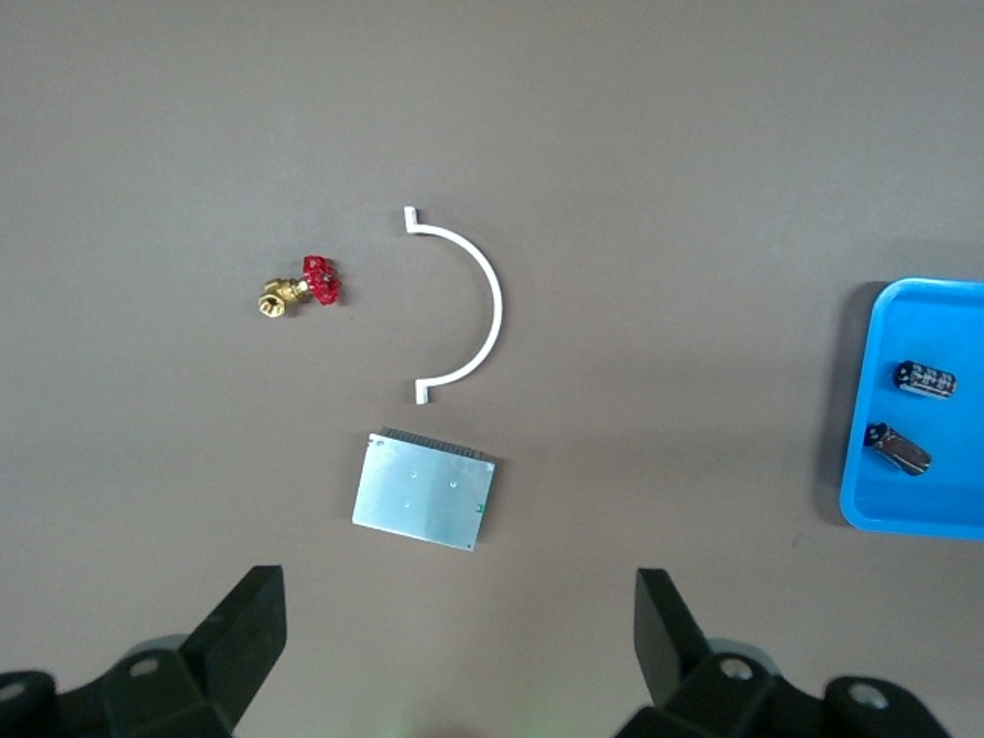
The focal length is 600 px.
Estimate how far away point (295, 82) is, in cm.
58.9
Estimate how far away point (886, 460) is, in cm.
63.1
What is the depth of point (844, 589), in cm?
65.8
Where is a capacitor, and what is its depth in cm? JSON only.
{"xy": [900, 451], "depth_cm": 60.5}
